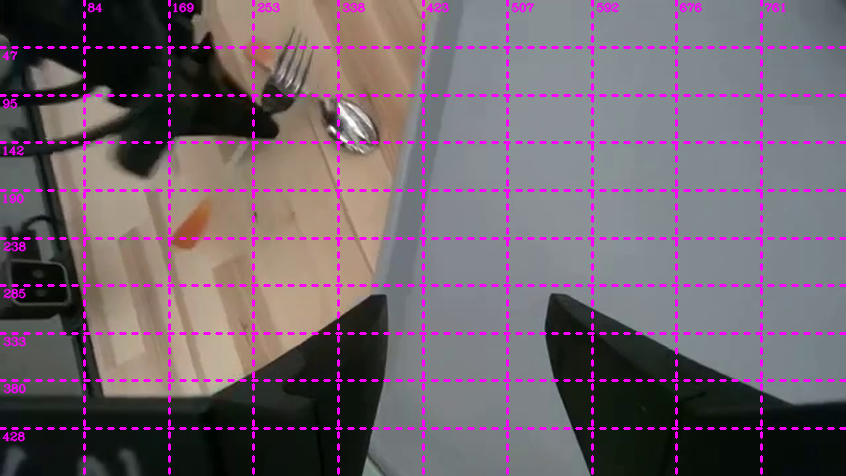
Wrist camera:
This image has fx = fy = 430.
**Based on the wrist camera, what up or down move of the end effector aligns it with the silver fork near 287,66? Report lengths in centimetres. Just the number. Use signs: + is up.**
6.8

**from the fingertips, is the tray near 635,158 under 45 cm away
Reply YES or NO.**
YES

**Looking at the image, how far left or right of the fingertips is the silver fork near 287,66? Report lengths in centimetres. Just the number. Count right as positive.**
-13.4

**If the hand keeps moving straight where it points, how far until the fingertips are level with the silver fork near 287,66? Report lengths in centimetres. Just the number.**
30.5

